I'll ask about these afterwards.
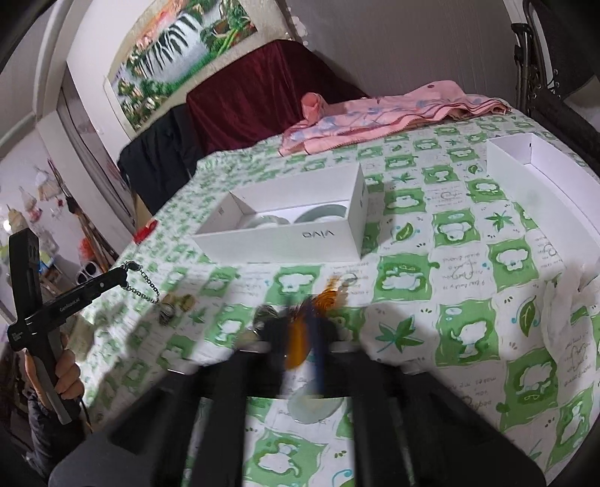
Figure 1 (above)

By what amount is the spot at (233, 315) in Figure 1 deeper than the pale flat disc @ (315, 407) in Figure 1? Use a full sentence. The depth of the spot at (233, 315) in Figure 1 minus the depth of the pale flat disc @ (315, 407) in Figure 1 comes out to 8.4 cm.
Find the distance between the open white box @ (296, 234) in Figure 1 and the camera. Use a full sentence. Looking through the camera, the open white box @ (296, 234) in Figure 1 is about 19.2 cm away.
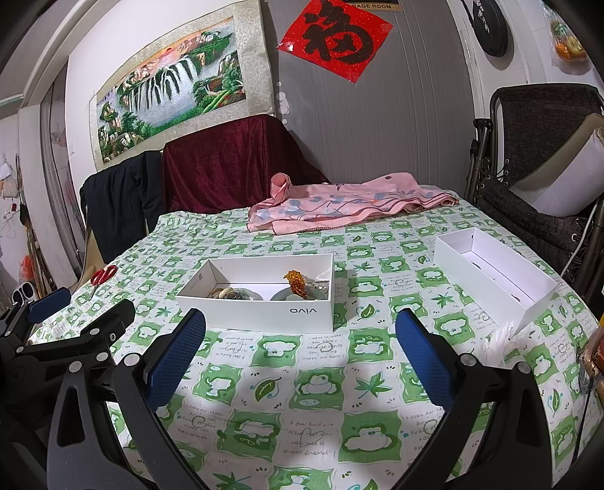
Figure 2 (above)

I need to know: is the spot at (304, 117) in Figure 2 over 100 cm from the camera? no
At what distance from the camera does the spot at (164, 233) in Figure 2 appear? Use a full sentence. The spot at (164, 233) in Figure 2 has a depth from the camera of 64.6 cm.
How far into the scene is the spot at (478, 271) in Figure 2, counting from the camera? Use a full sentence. The spot at (478, 271) in Figure 2 lies at roughly 20.9 cm from the camera.
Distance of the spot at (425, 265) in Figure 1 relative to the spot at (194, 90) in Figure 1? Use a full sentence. The spot at (194, 90) in Figure 1 and the spot at (425, 265) in Figure 1 sit about 83.8 cm from each other.
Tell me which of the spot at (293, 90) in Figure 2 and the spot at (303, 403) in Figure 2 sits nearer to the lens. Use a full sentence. Checking the spot at (293, 90) in Figure 2 against the spot at (303, 403) in Figure 2, the one with less depth is the spot at (303, 403) in Figure 2.
